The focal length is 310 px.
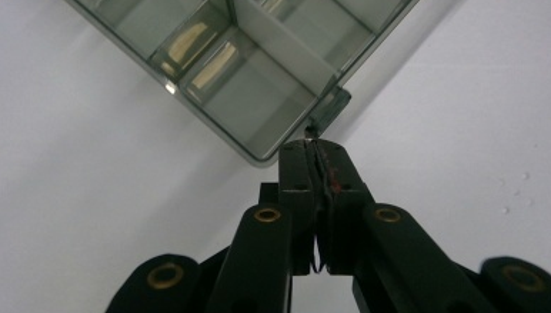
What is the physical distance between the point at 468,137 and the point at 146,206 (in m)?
0.179

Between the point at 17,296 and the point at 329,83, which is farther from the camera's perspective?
the point at 17,296

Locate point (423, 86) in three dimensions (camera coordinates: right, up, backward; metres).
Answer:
(0.083, 0.039, -0.171)

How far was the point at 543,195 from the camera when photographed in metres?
0.170

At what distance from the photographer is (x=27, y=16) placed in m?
0.164

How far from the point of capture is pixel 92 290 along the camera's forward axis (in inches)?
6.19

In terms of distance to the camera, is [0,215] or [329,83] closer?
[329,83]

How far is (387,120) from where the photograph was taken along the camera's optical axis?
169 mm

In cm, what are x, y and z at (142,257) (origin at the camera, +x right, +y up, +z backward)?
(-6.9, -5.2, -15.9)

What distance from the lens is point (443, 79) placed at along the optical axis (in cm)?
17.2

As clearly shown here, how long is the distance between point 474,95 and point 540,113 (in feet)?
0.128

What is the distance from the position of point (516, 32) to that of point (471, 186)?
9.3 centimetres

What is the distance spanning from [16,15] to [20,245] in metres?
0.121

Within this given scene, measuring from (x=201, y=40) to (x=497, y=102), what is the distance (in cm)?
16.5

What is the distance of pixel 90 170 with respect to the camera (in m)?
0.161

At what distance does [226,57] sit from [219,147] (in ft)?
0.160

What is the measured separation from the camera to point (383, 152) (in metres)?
0.168

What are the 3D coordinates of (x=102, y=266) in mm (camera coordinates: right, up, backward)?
(-89, -56, -158)

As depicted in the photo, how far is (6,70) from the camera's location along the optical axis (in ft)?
0.533

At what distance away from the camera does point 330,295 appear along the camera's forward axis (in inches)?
6.37
